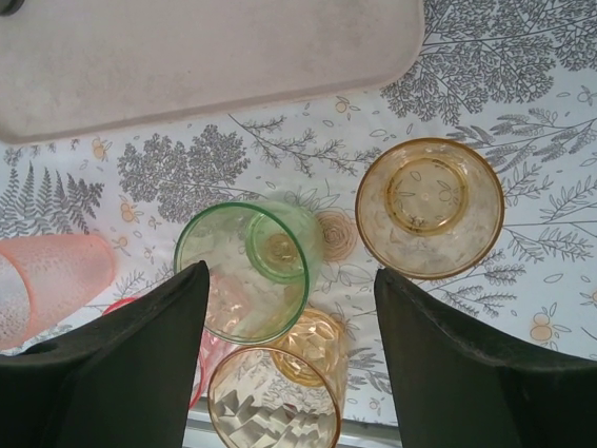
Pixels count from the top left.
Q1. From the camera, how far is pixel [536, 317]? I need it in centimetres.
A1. around 27.8 centimeters

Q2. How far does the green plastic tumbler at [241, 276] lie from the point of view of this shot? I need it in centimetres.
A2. around 33.1 centimeters

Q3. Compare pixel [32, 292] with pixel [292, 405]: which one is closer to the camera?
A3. pixel [32, 292]

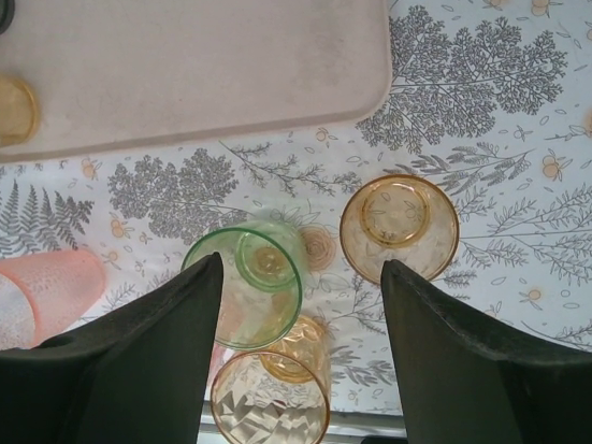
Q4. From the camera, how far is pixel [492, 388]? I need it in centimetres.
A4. around 6.1 centimeters

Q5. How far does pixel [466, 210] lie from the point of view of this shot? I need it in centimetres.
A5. around 32.6 centimeters

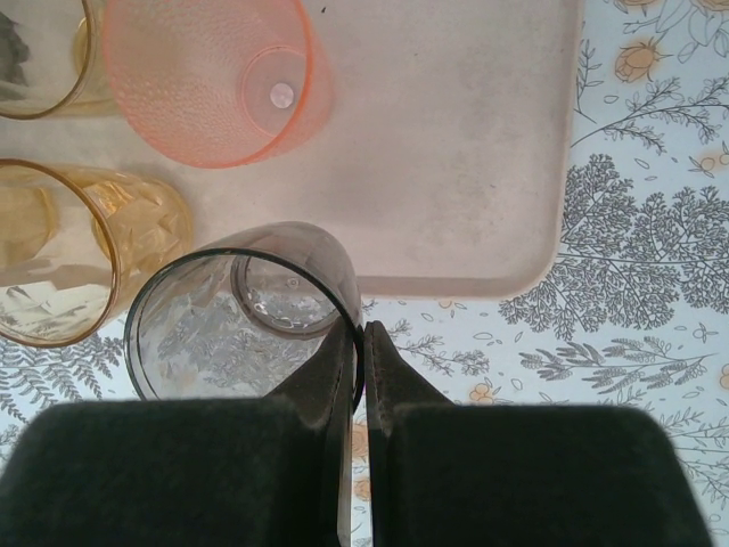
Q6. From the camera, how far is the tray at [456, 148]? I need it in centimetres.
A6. around 24.6 centimeters

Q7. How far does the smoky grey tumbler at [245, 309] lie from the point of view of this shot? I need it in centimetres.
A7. around 19.4 centimeters

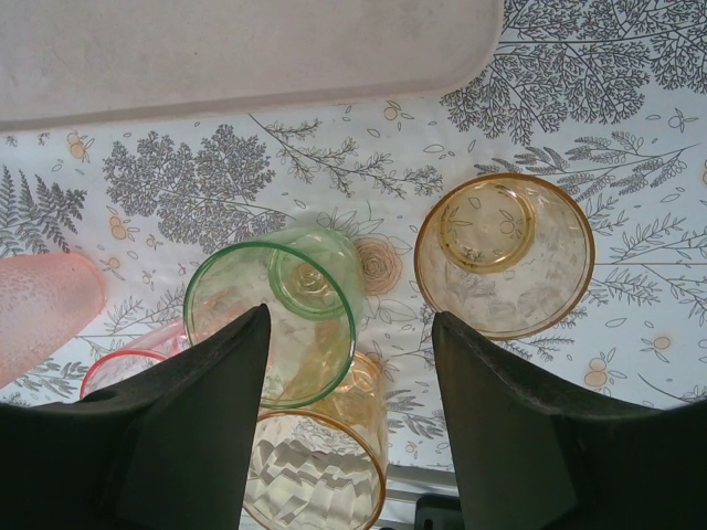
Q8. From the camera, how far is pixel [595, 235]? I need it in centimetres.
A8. around 24.6 centimeters

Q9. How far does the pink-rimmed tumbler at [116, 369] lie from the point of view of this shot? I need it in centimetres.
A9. around 22.2 centimeters

